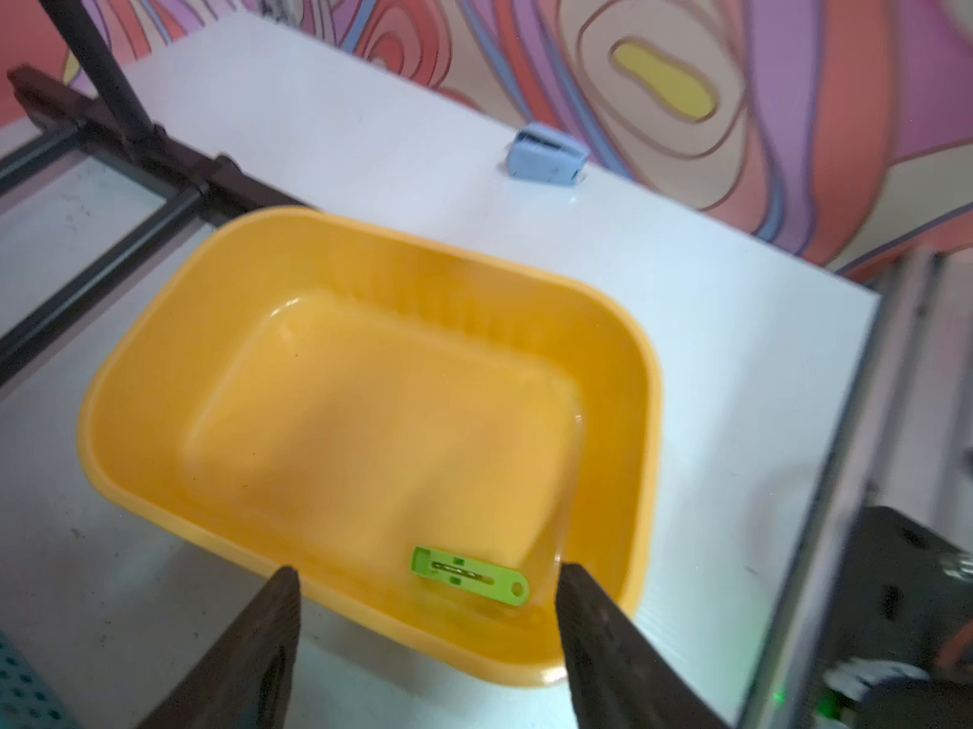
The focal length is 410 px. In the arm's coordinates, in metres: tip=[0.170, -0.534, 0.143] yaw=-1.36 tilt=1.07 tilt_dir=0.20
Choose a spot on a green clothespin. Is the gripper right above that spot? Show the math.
Green clothespin: pixel (469, 575)
Going straight down, the gripper lands at: (427, 614)
Offset right in the image ~ 0.019 m
Offset up in the image ~ 0.016 m
Image right, in the arm's axes = (cos(yaw), sin(yaw)) = (cos(-1.36), sin(-1.36)) = (0.209, -0.978)
Image up, in the arm's axes = (-sin(yaw), cos(yaw)) = (0.978, 0.209)
Move = offset right * image right + offset up * image up = 0.019 * (0.209, -0.978) + 0.016 * (0.978, 0.209) = (0.020, -0.015) m
New position = tip + move = (0.170, -0.534) + (0.020, -0.015) = (0.190, -0.549) m
Distance to move = sqrt(0.020**2 + (-0.015)**2) = 0.025 m
Lined up (within 0.02 m)? 0.025 >= 0.02, so no
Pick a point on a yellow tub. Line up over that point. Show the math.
Yellow tub: pixel (138, 405)
Going straight down, the gripper lands at: (427, 614)
Offset right in the image ~ -0.139 m
Offset up in the image ~ 0.085 m
Image right, in the arm's axes = (cos(yaw), sin(yaw)) = (cos(-1.36), sin(-1.36)) = (0.209, -0.978)
Image up, in the arm's axes = (-sin(yaw), cos(yaw)) = (0.978, 0.209)
Move = offset right * image right + offset up * image up = -0.139 * (0.209, -0.978) + 0.085 * (0.978, 0.209) = (0.054, 0.154) m
New position = tip + move = (0.170, -0.534) + (0.054, 0.154) = (0.224, -0.380) m
Distance to move = sqrt(0.054**2 + 0.154**2) = 0.163 m
Lined up already (within 0.02 m)? 0.163 >= 0.02, so no
